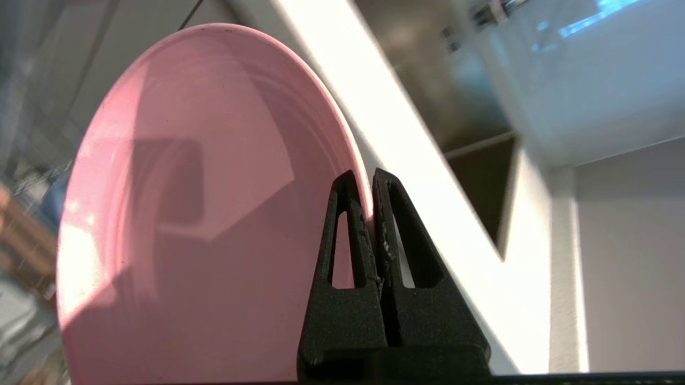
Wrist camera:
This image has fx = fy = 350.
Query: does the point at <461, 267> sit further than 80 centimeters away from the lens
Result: No
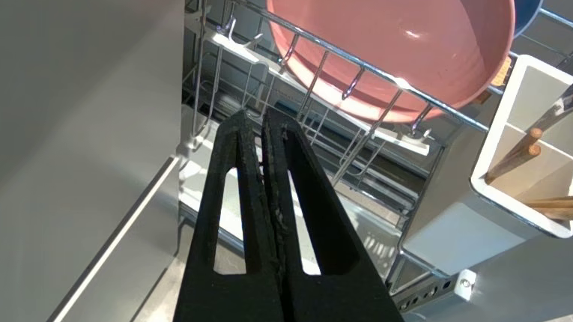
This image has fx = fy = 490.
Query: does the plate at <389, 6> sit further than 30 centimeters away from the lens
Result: Yes
